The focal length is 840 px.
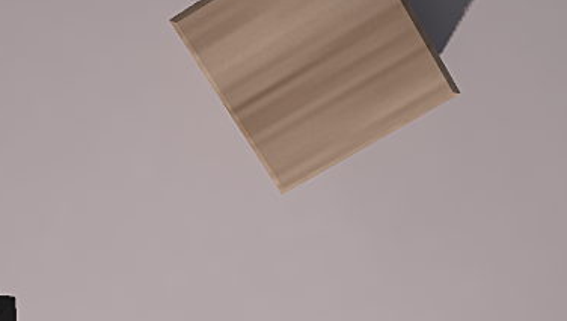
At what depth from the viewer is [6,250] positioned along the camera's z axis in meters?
0.218

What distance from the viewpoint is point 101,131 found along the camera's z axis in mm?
207

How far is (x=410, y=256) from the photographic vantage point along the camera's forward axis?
0.691 ft

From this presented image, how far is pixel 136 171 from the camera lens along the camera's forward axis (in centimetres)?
20.9

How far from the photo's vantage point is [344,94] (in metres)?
0.159

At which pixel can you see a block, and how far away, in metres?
(315,51), 0.157 metres

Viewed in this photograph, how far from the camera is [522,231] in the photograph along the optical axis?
20.6cm

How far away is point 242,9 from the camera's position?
0.155 meters
